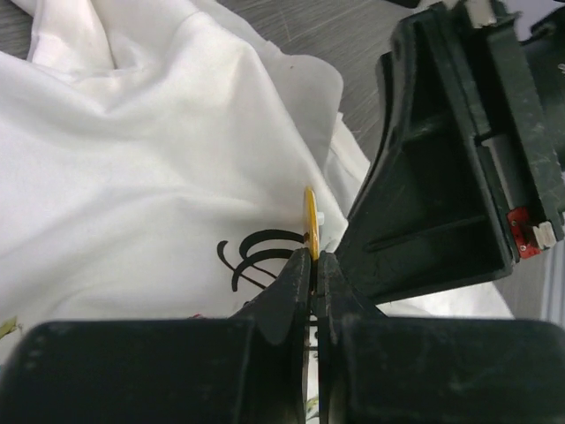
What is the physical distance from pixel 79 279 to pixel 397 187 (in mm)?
131

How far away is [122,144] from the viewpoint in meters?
0.17

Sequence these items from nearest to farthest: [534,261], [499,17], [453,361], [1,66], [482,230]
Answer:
[453,361] < [499,17] < [482,230] < [1,66] < [534,261]

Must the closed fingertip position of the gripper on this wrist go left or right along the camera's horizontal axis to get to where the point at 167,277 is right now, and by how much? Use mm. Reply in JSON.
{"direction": "left", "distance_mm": 61}

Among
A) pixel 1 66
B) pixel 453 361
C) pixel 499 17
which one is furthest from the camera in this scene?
pixel 1 66

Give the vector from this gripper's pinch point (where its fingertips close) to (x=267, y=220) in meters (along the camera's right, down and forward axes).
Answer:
(-0.018, -0.015, 0.035)

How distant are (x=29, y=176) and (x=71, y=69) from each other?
5.8 cm

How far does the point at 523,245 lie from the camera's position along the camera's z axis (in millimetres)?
131

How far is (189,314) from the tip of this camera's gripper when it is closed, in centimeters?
6.6

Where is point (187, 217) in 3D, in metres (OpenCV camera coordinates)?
(-0.042, 0.003, 0.177)

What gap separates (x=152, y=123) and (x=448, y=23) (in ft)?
0.42

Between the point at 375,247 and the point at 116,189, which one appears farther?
the point at 116,189

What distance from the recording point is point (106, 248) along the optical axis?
0.16 m

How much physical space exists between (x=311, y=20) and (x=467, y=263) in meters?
0.25

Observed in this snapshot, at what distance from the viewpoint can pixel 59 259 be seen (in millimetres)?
152

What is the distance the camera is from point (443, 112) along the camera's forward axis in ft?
0.41

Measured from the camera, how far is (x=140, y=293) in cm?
16.9

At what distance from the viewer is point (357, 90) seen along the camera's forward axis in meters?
0.32

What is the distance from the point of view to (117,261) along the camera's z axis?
165 millimetres

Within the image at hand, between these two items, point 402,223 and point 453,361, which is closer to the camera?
point 453,361

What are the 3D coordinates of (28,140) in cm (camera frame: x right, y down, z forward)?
(-9.9, -2.8, 15.9)

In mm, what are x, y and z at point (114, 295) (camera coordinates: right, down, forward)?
(-69, 35, 164)

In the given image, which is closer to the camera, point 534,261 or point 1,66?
point 1,66

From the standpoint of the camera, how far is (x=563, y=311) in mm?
437

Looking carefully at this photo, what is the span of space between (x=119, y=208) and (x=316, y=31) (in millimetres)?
229

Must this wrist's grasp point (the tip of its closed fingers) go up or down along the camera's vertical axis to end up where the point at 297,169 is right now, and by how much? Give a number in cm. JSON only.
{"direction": "up", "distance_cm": 3.9}
